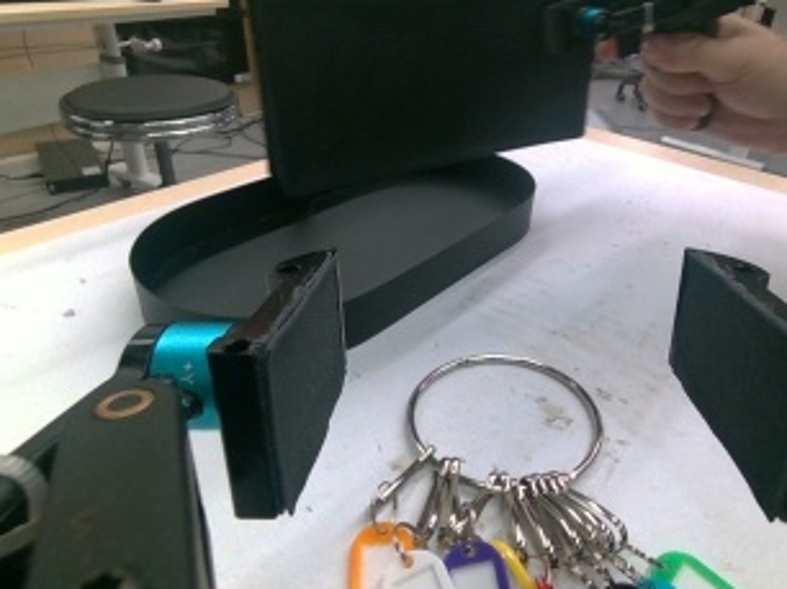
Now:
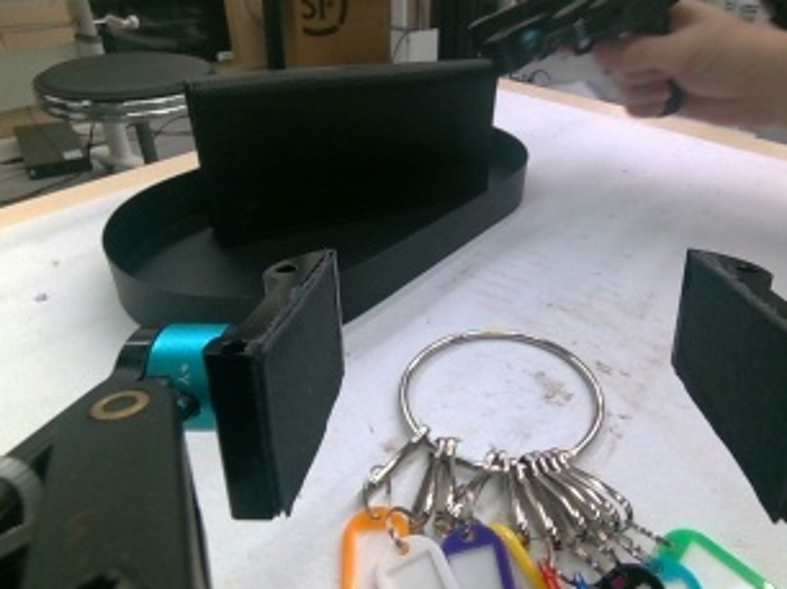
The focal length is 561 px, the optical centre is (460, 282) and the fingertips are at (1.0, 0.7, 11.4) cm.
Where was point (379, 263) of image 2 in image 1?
[391, 283]
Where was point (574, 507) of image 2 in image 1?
[572, 528]
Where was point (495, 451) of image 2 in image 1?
[497, 472]
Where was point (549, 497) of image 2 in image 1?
[547, 517]
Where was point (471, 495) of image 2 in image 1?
[474, 513]
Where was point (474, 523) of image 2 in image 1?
[475, 540]
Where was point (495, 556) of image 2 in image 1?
[494, 572]
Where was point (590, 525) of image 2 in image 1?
[586, 546]
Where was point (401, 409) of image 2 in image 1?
[408, 428]
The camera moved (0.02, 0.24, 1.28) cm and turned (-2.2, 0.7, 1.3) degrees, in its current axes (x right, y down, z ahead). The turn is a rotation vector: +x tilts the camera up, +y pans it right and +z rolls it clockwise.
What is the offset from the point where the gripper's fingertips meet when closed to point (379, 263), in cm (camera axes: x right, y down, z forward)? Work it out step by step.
Same point in image 1: (391, 283)
Lens distortion: small
Corrected for the turn = (391, 283) rotated by (2.2, -0.7, -1.3) degrees = (384, 263)
Shift in x = 384 - 379 = 5 px, too small to triangulate
Depth ≈ 28.3 cm
Right of the camera = (x - centre x) × depth / focal length = (379 - 460) × 28.3 / 561 = -4.1 cm
Down from the camera = (y - centre y) × depth / focal length = (263 - 282) × 28.3 / 561 = -1.0 cm
From the fingertips = (right, down, depth) - fingertips = (-4.1, -1.0, 28.3) - (1.0, 0.7, 11.4) = (-5.1, -1.7, 16.9) cm
Would the fingertips close on that exact spot? no
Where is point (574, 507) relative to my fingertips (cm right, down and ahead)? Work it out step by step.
Same point in image 1: (572, 528)
Lens distortion: small
Corrected for the turn = (572, 528) rotated by (2.2, -0.7, -1.3) degrees = (568, 500)
Shift in y = 500 - 507 = -7 px, too small to triangulate
Depth ≈ 19.0 cm
Right of the camera = (x - centre x) × depth / focal length = (574 - 460) × 19.0 / 561 = 3.9 cm
Down from the camera = (y - centre y) × depth / focal length = (507 - 282) × 19.0 / 561 = 7.6 cm
From the fingertips = (right, down, depth) - fingertips = (3.9, 7.6, 19.0) - (1.0, 0.7, 11.4) = (2.9, 6.9, 7.6) cm
Would the fingertips close on that exact spot? no
